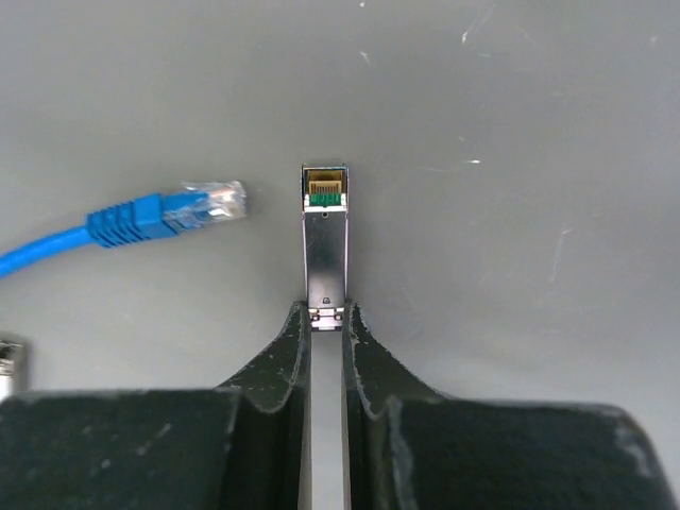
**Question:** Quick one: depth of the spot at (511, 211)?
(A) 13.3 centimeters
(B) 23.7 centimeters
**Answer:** (A) 13.3 centimeters

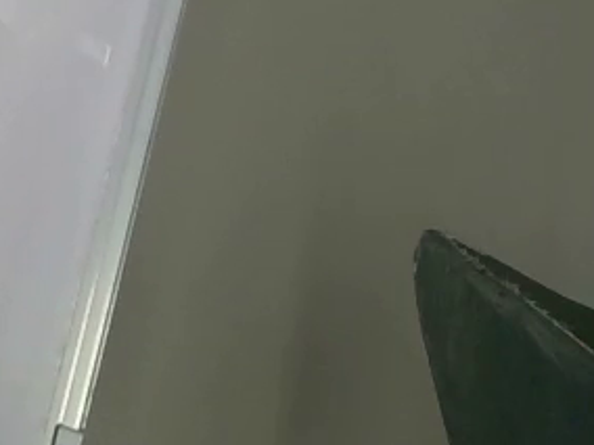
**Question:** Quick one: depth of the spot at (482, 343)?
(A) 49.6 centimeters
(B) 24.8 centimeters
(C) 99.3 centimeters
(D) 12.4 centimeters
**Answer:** (D) 12.4 centimeters

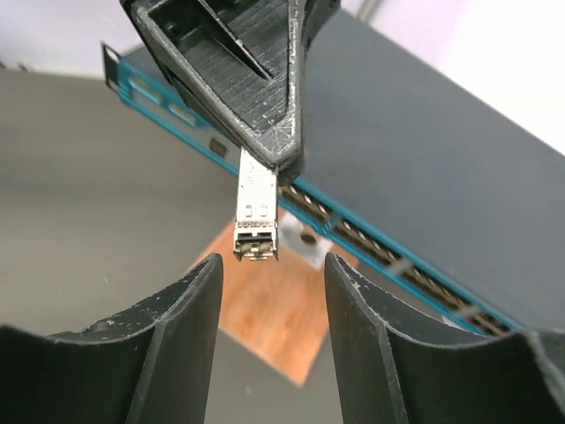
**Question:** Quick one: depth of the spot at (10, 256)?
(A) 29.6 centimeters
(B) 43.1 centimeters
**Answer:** (B) 43.1 centimeters

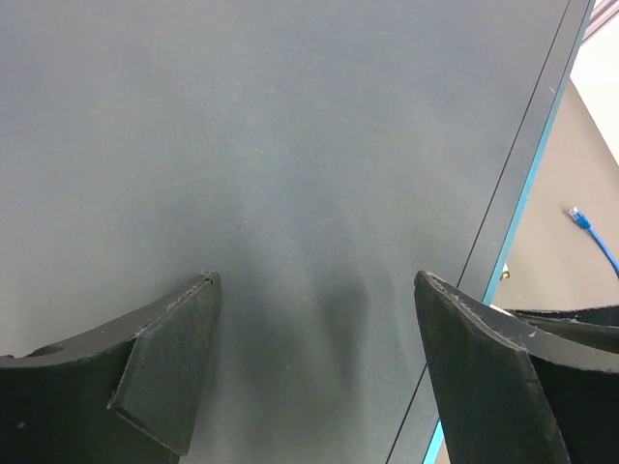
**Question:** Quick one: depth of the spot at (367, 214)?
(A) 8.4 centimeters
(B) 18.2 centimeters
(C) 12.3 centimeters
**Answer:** (B) 18.2 centimeters

